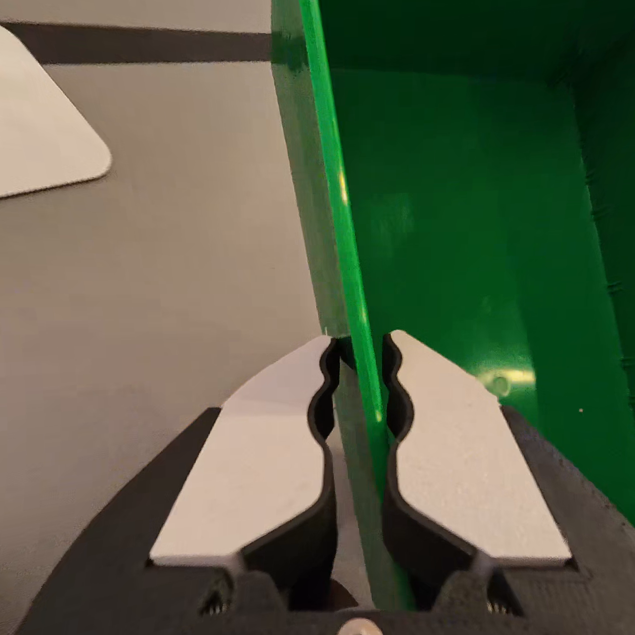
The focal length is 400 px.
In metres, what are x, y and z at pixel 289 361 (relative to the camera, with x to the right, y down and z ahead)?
(-0.007, 0.013, 0.111)

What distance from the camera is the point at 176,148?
0.41 metres

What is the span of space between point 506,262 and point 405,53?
0.12 metres

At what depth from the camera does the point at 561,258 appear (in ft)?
0.72

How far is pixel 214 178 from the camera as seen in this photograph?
0.41 metres

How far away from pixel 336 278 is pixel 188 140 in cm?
36.2

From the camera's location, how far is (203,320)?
1.078 ft

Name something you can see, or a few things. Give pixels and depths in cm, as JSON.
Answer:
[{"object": "empty green plastic box", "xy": [478, 227], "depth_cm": 21.4}, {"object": "grey table", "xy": [93, 304], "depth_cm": 30.3}]

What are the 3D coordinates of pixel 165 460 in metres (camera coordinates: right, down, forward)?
(-0.030, 0.029, 0.080)

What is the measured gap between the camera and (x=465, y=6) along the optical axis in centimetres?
20.2

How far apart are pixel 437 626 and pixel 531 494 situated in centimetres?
3.2

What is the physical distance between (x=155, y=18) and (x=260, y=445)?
21.91 inches

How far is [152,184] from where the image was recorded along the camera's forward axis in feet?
1.24

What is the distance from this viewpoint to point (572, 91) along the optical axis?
0.25 m

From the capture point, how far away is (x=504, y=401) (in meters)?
0.20
